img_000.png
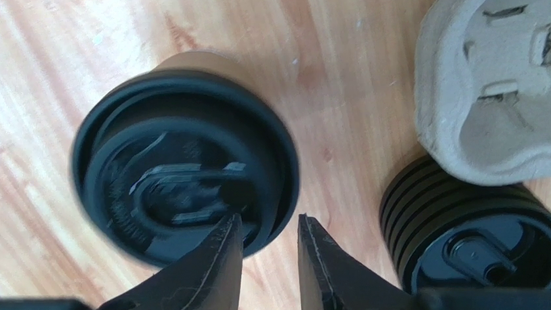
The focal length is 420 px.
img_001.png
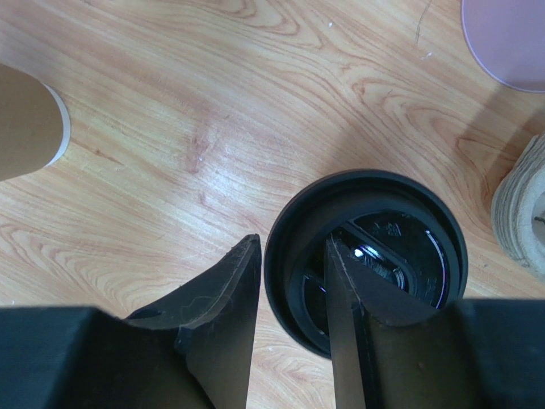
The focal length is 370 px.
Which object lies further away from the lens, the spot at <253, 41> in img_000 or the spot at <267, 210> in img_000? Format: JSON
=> {"result": "spot at <253, 41> in img_000"}
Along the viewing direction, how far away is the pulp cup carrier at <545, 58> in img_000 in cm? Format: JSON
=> {"result_cm": 22.9}
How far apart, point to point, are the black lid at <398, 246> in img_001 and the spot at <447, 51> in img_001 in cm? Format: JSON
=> {"result_cm": 15.1}
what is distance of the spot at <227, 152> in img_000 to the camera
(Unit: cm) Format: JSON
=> {"result_cm": 14.4}
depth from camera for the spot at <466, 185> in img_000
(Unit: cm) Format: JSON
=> {"result_cm": 22.3}
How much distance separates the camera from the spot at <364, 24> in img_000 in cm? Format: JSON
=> {"result_cm": 23.6}
